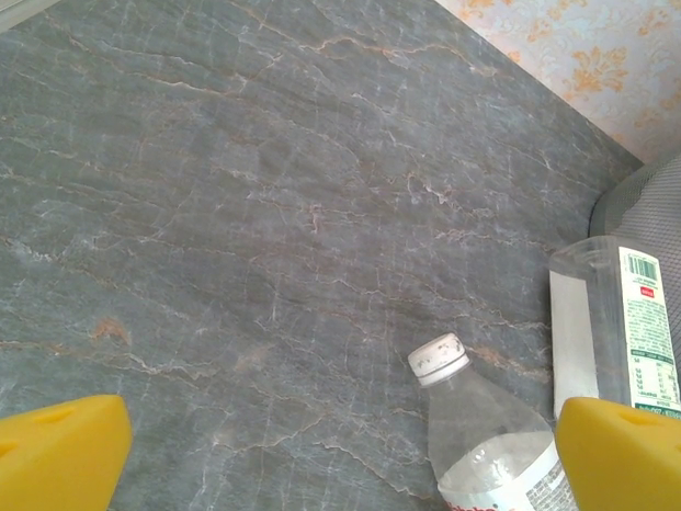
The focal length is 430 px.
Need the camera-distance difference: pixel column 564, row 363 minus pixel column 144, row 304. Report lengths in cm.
That's about 5.6 centimeters.
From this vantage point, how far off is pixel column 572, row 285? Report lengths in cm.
Around 30.4 centimeters.
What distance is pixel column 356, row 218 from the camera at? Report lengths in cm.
Estimated at 30.6 centimeters.
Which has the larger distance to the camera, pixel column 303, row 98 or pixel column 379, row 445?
Pixel column 303, row 98 sits farther back.
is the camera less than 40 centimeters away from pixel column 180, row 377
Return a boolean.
True
